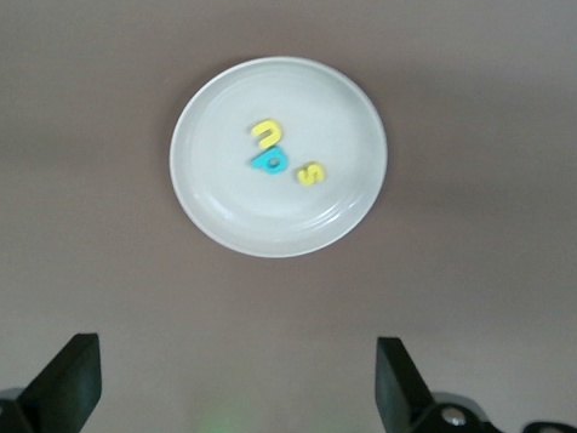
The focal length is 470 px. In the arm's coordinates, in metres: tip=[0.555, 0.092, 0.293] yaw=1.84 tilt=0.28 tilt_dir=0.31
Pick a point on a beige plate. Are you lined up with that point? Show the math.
Beige plate: at (216, 211)
Going straight down, the gripper lands at: (253, 118)
Gap right in the picture: about -0.039 m
Gap up in the picture: about -0.093 m
Picture right, in the arm's axes = (cos(yaw), sin(yaw)) = (cos(1.84), sin(1.84)) = (-0.266, 0.964)
Picture up, in the arm's axes = (-sin(yaw), cos(yaw)) = (-0.964, -0.266)
Move = gap right * picture right + gap up * picture up = -0.039 * (-0.266, 0.964) + (-0.093) * (-0.964, -0.266) = (0.100, -0.013) m
Target = tip + move = (0.555, 0.092) + (0.100, -0.013) = (0.655, 0.079) m
Distance to move = sqrt(0.100^2 + (-0.013)^2) = 0.101 m
Lined up (within 0.02 m)? 0.101 >= 0.02, so no
